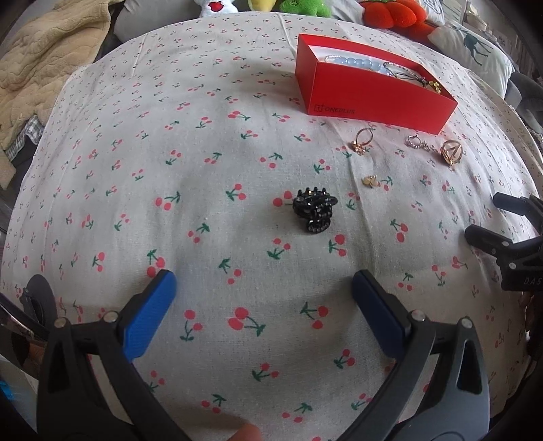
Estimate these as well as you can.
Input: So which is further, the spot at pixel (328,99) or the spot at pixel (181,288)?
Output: the spot at pixel (328,99)
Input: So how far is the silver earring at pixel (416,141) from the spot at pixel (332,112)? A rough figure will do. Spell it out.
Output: ten centimetres
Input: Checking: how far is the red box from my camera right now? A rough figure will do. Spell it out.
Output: fifteen centimetres
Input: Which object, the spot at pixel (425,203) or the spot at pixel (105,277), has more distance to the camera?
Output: the spot at pixel (425,203)
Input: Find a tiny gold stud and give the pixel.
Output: (370,180)
